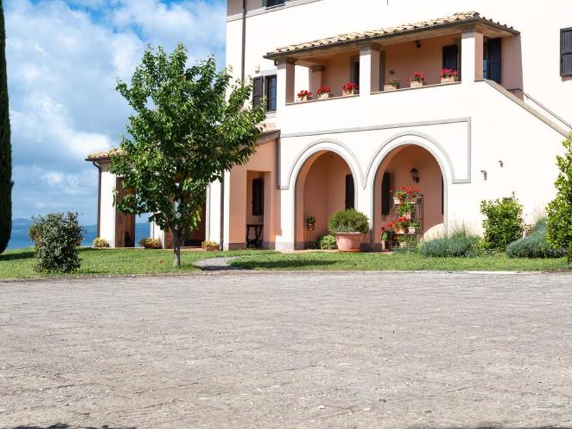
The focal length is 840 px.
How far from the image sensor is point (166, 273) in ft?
64.8

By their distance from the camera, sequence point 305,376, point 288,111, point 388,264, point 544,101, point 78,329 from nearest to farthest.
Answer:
point 305,376
point 78,329
point 388,264
point 544,101
point 288,111

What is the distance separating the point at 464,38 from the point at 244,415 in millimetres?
20723

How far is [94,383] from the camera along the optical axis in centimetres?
649

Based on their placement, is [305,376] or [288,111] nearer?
[305,376]

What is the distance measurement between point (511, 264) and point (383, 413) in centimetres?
1404

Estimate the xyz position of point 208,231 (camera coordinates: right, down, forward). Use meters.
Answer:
(-2.74, 0.62, 30.44)

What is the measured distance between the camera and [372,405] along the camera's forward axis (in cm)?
554

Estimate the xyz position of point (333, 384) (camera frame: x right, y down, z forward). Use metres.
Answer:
(0.36, 1.27, 6.24)

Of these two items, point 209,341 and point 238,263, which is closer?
point 209,341

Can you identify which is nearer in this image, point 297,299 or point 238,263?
point 297,299

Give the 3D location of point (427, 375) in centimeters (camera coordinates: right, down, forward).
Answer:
(111, 127, 652)

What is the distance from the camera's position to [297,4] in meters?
31.0

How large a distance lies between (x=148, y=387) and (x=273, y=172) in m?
23.7

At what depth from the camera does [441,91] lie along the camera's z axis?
24.7 metres

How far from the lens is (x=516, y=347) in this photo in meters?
7.76

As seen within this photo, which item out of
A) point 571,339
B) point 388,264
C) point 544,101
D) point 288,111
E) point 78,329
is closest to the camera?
point 571,339

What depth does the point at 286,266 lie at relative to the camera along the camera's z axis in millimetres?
20993

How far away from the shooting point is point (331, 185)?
31211 mm

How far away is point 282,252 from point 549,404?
22068 millimetres

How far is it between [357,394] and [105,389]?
1.85 m

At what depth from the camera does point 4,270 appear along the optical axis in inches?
835

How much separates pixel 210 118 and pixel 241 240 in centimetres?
1068
